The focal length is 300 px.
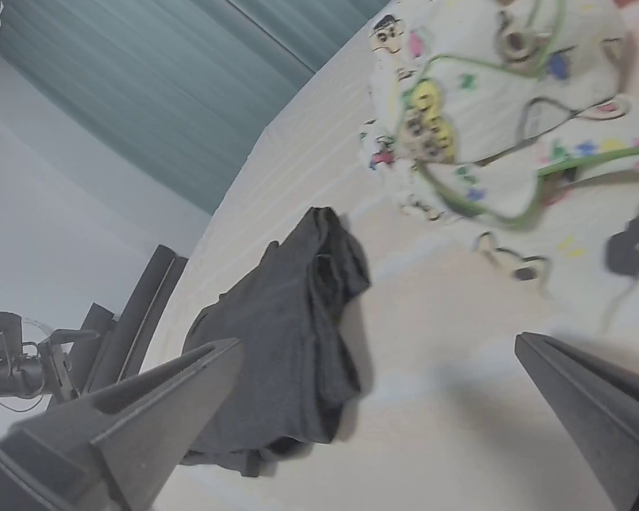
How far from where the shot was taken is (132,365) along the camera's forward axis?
73.73 inches

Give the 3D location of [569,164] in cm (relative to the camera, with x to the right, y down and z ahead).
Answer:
(9.6, -3.1, 8.6)

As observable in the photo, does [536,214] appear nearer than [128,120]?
Yes

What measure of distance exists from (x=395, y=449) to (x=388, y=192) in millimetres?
167

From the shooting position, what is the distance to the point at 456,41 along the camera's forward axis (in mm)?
93

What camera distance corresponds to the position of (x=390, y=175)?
20.0 cm

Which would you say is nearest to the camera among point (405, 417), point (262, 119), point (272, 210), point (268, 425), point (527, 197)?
point (527, 197)

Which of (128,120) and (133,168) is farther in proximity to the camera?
(133,168)

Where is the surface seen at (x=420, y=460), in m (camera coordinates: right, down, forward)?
(0.040, 0.092, 0.116)

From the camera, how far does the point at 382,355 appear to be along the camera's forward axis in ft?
0.541

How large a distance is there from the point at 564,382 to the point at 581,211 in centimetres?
7.2

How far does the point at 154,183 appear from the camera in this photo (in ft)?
7.825

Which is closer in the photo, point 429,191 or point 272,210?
point 429,191

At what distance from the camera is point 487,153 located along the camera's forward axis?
10.7cm

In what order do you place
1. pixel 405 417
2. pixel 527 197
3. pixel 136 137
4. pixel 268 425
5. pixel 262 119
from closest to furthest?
pixel 527 197, pixel 405 417, pixel 268 425, pixel 262 119, pixel 136 137

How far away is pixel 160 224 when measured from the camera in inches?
92.02

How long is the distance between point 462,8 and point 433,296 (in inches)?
5.56

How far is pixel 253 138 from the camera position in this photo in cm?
195.1

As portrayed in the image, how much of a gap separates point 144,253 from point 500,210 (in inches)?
109.75

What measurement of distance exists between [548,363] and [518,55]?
0.112m

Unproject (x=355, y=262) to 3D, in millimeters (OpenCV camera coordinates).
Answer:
(27, 5, 220)

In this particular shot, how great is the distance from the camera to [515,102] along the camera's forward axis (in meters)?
0.091

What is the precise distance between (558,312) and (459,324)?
4.7cm
